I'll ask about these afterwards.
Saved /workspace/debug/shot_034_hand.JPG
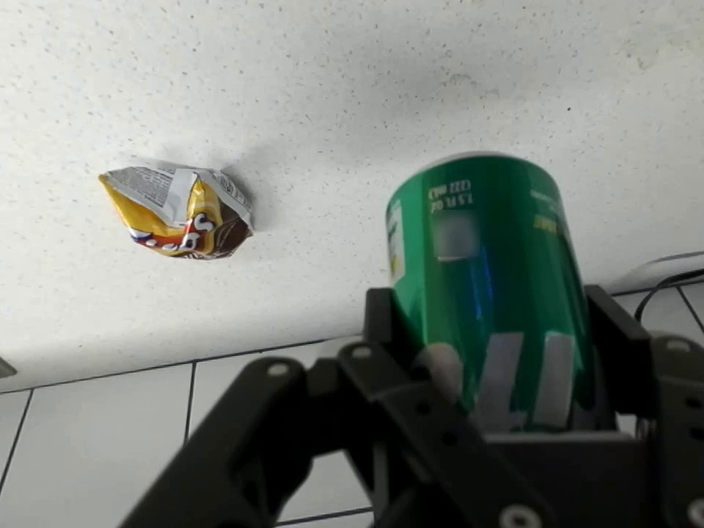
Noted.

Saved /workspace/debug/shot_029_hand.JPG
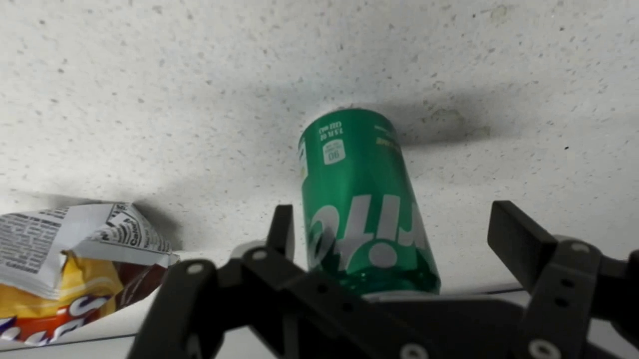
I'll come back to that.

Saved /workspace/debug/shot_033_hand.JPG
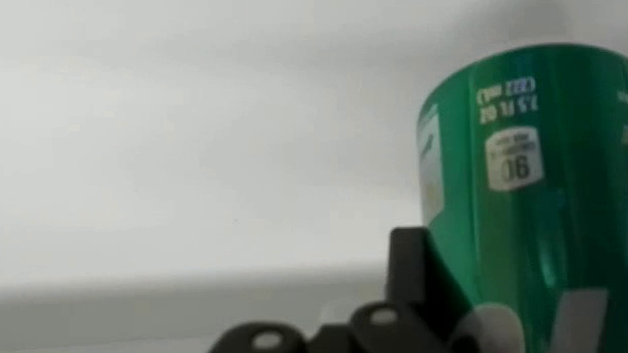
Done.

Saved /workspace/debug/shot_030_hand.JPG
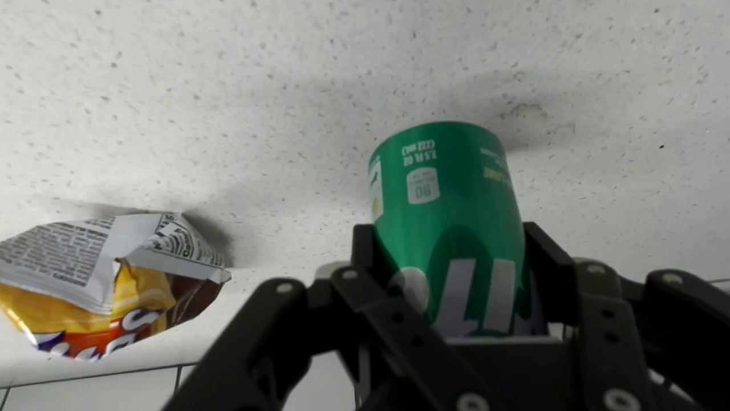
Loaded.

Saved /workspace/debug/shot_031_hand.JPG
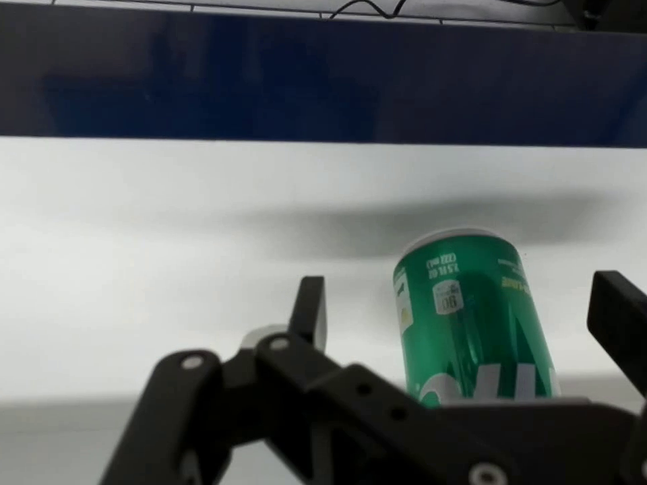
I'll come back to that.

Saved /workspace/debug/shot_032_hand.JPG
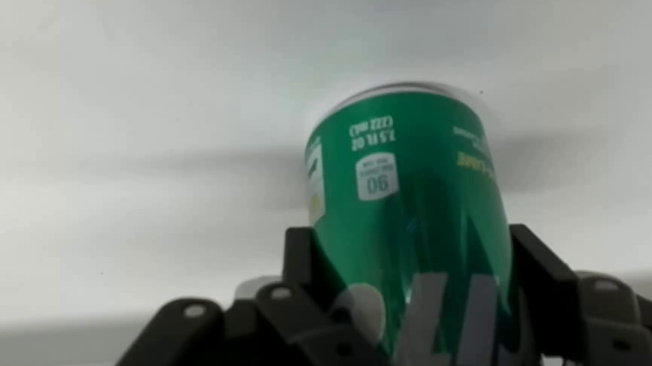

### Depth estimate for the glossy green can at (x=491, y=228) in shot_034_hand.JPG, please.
14 cm

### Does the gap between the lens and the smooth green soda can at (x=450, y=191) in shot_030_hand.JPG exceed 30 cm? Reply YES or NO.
NO

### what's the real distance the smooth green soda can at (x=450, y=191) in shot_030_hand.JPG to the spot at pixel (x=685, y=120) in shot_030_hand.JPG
18 cm

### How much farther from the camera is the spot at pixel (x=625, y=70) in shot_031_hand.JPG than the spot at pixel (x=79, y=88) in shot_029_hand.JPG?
4 cm

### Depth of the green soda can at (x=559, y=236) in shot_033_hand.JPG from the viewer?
13 cm

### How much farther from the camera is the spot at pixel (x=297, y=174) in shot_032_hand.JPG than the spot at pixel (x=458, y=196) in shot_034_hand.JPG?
5 cm

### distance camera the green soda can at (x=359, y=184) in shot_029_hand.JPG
16 cm

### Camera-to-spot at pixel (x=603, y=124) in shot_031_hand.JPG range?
18 cm

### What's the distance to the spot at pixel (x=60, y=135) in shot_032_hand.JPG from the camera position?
17 cm

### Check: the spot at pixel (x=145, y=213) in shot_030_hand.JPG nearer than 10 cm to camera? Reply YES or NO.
NO

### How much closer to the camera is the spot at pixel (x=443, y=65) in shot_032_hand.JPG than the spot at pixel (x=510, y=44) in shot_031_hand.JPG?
5 cm

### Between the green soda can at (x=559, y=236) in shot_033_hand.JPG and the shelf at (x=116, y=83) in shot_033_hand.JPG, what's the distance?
17 cm

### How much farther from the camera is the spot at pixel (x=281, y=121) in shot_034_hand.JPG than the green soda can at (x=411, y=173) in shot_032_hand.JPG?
28 cm

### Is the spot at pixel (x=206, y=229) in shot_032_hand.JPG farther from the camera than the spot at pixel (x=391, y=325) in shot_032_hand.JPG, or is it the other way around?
the spot at pixel (x=206, y=229) in shot_032_hand.JPG

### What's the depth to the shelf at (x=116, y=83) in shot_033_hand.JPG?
25 cm

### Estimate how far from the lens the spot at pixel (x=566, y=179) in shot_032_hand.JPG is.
23 cm

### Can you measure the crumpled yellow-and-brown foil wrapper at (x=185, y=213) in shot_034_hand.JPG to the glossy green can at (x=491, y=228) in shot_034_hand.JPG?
31 cm

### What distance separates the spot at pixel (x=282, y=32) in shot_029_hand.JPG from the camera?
16 cm

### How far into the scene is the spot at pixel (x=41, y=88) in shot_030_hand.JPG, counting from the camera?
18 cm

